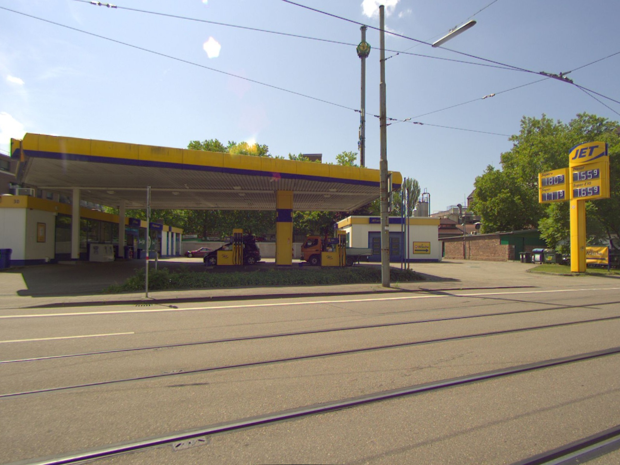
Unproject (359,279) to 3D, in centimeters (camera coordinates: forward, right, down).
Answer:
(1721, 221, 203)

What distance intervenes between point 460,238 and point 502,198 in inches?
372

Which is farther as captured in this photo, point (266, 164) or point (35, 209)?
point (35, 209)

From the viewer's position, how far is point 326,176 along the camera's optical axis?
64.5ft

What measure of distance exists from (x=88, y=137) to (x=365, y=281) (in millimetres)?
12753

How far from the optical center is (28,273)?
16293 mm

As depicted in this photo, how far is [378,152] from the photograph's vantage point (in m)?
15.7

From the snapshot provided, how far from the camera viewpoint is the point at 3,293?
11.6 metres

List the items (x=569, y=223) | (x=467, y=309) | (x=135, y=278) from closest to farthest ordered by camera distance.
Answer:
(x=467, y=309) → (x=135, y=278) → (x=569, y=223)

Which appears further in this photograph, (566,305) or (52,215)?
(52,215)

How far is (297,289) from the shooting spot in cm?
1312

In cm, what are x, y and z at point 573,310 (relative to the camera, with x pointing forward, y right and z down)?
(948, 644, 184)

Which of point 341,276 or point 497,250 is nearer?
point 341,276

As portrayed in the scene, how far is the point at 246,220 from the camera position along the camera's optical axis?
56.9 metres

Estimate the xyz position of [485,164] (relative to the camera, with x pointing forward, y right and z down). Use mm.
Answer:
(49581, 22464, -8362)

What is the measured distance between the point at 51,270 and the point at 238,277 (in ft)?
30.9

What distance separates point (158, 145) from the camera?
16.4 metres

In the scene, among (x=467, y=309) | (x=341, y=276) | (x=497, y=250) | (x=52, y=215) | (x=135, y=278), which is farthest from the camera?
(x=497, y=250)

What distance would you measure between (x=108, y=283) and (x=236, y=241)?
1027cm

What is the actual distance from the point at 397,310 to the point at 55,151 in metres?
14.3

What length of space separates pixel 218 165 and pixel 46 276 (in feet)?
28.2

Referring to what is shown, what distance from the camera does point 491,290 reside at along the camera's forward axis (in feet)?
47.1

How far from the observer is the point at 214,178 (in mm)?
20779
